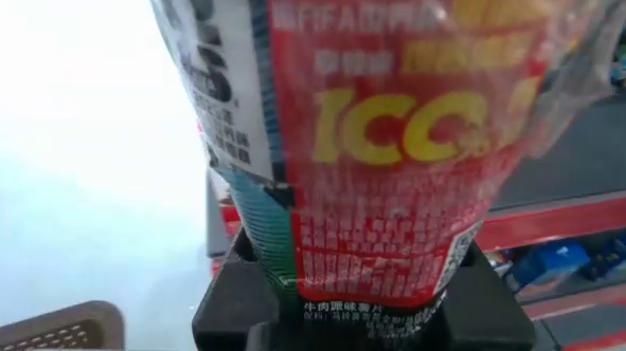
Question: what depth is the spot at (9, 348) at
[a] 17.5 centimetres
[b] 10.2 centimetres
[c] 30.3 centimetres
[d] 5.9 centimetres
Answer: [c] 30.3 centimetres

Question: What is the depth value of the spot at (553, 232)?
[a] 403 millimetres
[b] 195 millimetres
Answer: [a] 403 millimetres

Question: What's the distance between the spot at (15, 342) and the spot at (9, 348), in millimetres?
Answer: 6 millimetres

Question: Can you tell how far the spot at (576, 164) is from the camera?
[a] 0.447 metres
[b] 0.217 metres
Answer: [a] 0.447 metres

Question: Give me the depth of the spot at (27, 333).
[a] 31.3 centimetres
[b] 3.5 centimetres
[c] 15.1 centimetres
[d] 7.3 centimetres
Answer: [a] 31.3 centimetres

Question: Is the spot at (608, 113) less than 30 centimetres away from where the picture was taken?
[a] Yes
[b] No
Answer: [b] No

